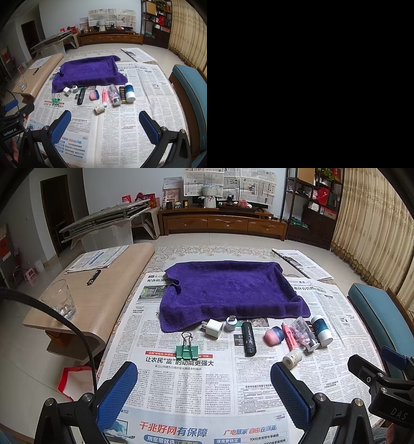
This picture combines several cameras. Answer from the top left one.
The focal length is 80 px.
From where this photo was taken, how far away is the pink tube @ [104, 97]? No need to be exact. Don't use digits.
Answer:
twelve inches
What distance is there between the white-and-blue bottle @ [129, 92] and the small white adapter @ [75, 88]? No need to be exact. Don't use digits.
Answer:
nine inches
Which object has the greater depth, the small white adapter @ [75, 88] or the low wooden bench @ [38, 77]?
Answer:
the low wooden bench
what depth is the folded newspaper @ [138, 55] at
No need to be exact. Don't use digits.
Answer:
twenty-two inches
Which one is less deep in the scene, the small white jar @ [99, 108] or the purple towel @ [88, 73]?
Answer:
the small white jar
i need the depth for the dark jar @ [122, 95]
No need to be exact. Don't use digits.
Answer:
twelve inches
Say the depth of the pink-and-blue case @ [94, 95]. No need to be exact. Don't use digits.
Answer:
twelve inches
